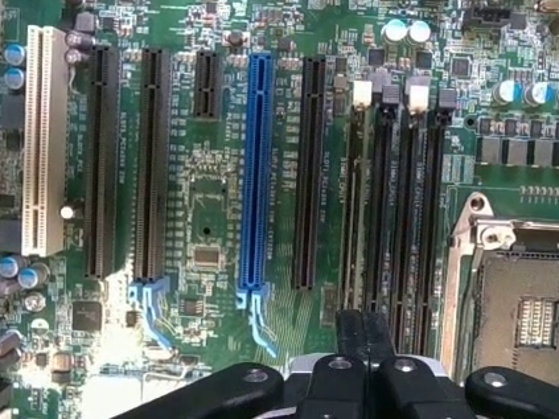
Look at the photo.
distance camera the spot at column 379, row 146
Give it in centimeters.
19.9 centimeters

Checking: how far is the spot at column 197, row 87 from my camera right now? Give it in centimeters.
19.8 centimeters

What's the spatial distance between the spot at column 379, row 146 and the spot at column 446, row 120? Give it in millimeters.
27 millimeters

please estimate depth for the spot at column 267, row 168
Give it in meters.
0.204 meters

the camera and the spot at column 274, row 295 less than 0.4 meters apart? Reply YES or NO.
YES

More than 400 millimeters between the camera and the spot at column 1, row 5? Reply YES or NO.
NO

